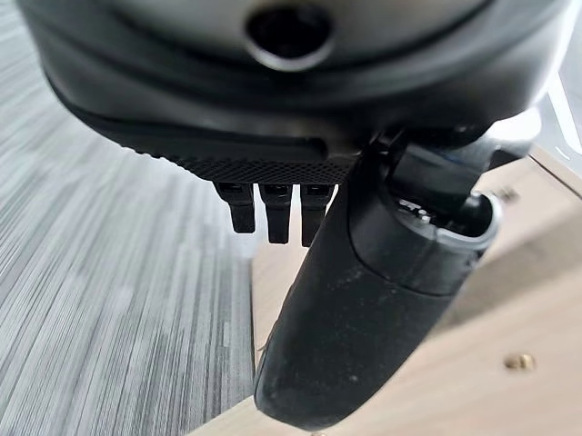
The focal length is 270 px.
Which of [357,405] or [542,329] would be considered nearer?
[357,405]

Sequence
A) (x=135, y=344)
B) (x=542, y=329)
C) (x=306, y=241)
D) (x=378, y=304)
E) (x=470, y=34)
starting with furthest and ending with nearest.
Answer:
(x=135, y=344), (x=542, y=329), (x=306, y=241), (x=378, y=304), (x=470, y=34)

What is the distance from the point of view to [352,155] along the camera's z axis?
63mm

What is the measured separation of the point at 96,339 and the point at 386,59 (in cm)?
60.9

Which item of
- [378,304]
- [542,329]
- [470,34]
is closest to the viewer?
[470,34]

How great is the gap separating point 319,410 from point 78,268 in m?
0.614

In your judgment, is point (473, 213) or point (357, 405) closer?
point (473, 213)

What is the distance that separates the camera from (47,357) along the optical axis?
416mm

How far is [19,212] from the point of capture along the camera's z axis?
0.517 metres

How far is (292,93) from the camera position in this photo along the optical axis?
0.158 feet

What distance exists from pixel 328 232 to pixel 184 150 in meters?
0.041

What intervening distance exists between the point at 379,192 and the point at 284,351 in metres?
0.063

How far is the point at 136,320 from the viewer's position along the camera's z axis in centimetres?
54.2

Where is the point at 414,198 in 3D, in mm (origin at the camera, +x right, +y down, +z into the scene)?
(25, -7, 61)

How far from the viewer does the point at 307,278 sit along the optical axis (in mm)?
83

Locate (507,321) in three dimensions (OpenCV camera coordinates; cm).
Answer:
(16.2, 7.4, 21.8)

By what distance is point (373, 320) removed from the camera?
0.073 m

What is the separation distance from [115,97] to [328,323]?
73mm

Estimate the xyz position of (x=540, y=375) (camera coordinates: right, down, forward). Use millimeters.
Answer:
(169, 105, 195)

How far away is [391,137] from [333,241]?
3.0cm

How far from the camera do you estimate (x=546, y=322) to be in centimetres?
20.1

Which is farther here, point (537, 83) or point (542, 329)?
point (542, 329)

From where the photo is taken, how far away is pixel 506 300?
0.223 metres
